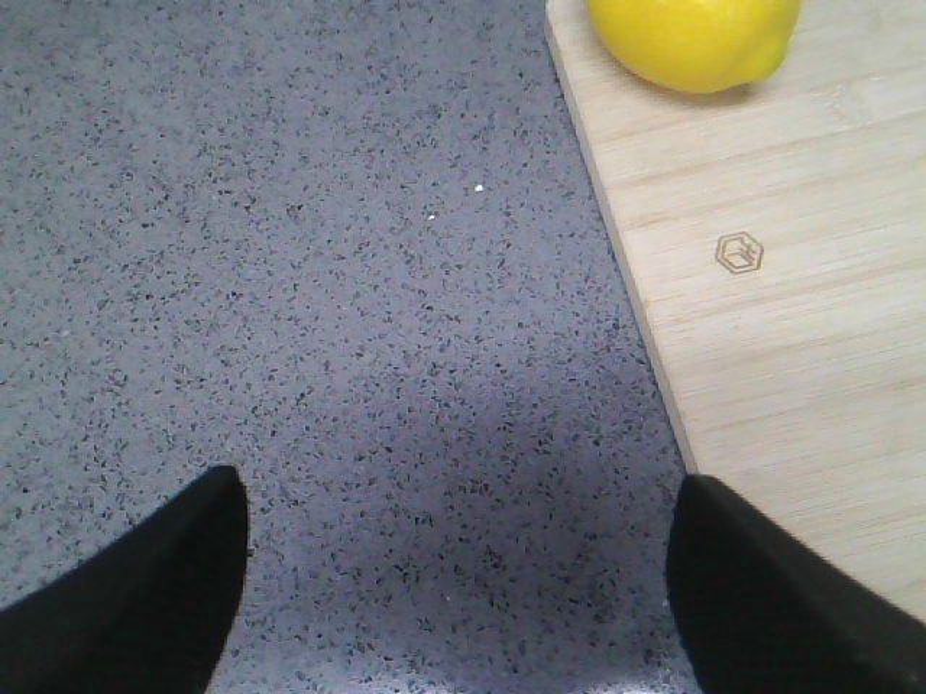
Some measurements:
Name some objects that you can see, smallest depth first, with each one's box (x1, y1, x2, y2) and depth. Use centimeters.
1. yellow lemon: [586, 0, 800, 94]; 24.7 cm
2. wooden cutting board: [547, 0, 926, 622]; 26.7 cm

